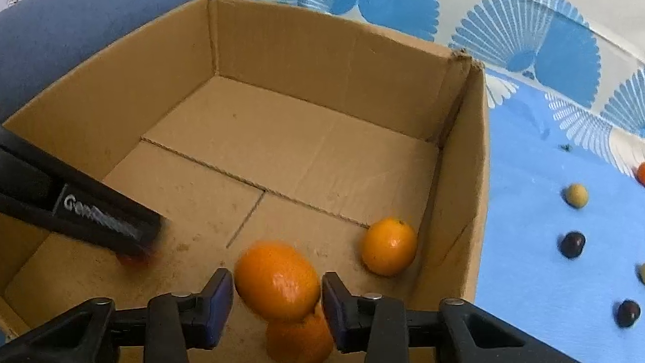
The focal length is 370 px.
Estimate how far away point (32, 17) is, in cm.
28.4
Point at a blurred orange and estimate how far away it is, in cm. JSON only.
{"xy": [277, 280], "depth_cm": 12.8}
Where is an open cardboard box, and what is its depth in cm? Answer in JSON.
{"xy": [473, 178], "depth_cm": 18.6}
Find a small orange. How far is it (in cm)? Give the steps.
Position in the image: (389, 246)
Edge pixels: (372, 274), (404, 221)
Apparent span = √((404 - 372)² + (274 - 221)²) = 62 px
True span ≈ 4.1 cm
Distance from the camera = focal length · true span / apparent span = 370 · 4.1 / 62 = 24.5 cm
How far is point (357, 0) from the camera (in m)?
0.52
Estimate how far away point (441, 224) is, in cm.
22.1
